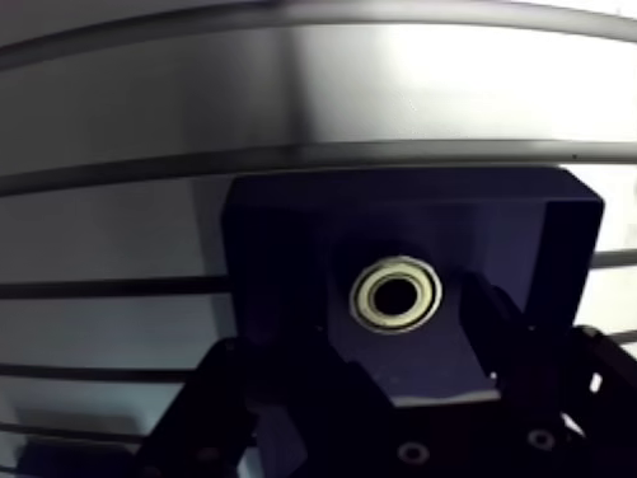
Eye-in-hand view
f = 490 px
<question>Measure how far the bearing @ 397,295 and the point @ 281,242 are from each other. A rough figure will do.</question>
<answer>The estimated distance from the point @ 281,242 to the bearing @ 397,295 is 2 in.</answer>
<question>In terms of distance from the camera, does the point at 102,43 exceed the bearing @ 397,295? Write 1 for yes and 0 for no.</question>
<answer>0</answer>
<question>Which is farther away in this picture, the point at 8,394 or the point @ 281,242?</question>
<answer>Of the point at 8,394 and the point @ 281,242, the more distant from the viewpoint is the point at 8,394.</answer>
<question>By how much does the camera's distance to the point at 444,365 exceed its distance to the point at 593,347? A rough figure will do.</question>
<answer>Along the optical axis, the point at 444,365 is offset behind the point at 593,347 by 3 in.</answer>
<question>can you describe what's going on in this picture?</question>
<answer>a dark gripper is reaching over a dark blue open box with a metal ring inside it. the box sits on a pale surface crossed by dark grooves or slats, and part of another dark object shows in the bottom left corner.</answer>
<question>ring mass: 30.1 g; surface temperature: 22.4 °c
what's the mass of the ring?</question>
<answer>30.1 g</answer>
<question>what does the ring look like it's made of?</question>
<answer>it looks like shiny metal.</answer>
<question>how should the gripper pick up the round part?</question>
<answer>grip gently by its outer rim</answer>
